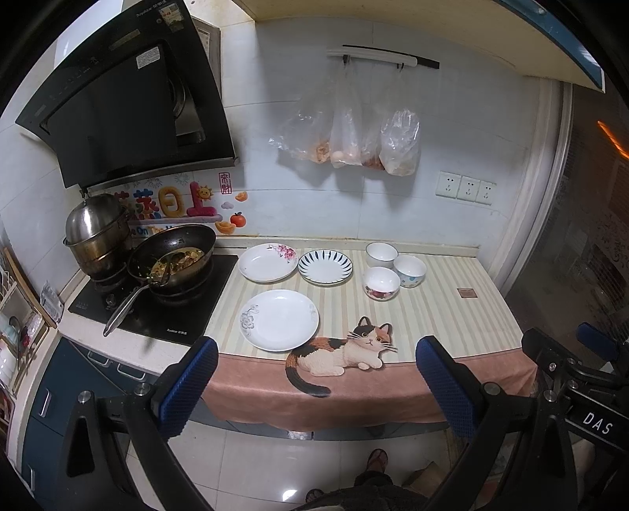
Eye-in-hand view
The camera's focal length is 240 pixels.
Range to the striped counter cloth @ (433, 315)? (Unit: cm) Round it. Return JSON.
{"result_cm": 65}
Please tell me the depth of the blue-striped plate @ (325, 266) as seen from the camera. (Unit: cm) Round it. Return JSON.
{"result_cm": 81}
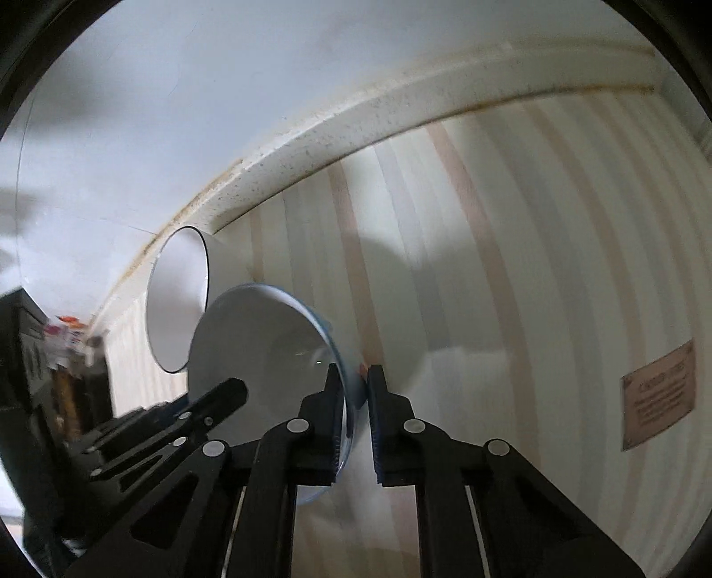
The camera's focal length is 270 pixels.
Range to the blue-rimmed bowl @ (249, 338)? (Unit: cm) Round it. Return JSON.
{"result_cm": 16}
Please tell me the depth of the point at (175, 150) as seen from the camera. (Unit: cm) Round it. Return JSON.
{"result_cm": 14}
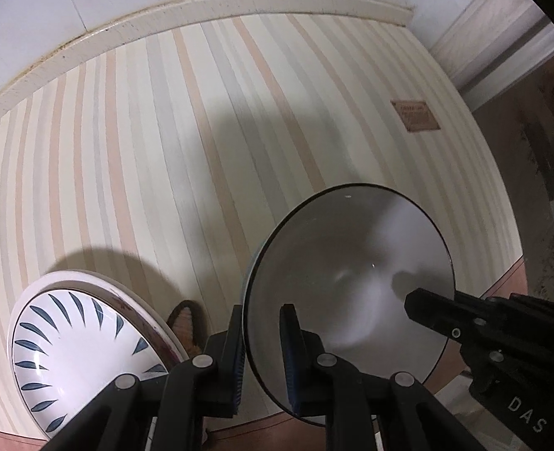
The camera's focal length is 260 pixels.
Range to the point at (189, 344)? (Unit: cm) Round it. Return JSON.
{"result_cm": 19}
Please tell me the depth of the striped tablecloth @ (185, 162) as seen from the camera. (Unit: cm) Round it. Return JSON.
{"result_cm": 22}
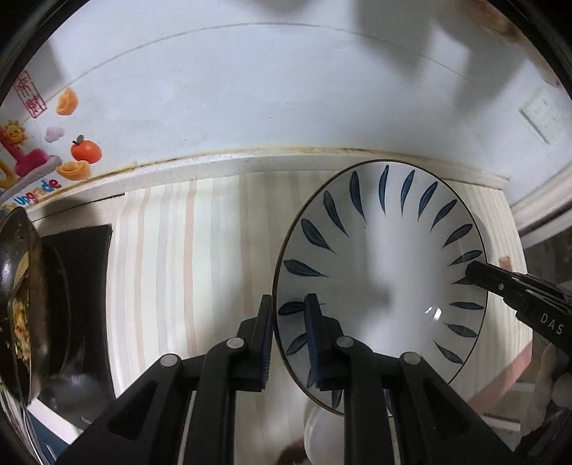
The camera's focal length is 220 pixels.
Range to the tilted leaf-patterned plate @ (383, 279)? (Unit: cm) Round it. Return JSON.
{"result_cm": 15}
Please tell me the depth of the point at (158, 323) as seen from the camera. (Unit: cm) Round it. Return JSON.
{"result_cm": 25}
